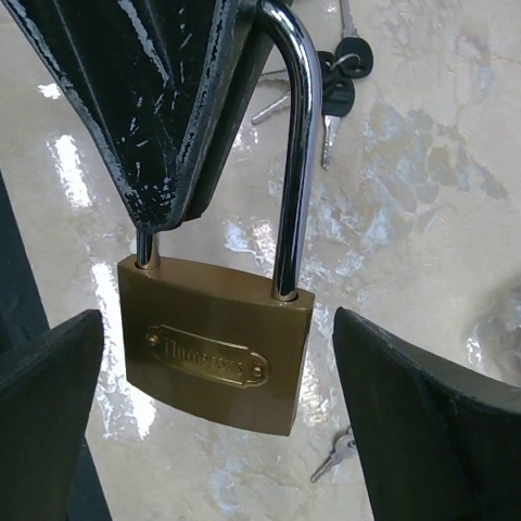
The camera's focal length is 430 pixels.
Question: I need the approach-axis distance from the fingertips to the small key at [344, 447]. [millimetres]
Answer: 12 millimetres

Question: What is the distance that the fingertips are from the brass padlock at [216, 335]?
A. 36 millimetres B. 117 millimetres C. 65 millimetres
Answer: A.

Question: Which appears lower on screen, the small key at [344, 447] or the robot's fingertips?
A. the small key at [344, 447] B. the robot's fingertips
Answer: A.

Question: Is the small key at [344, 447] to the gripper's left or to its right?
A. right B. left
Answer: A.

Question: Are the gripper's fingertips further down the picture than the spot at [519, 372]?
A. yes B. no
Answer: B.

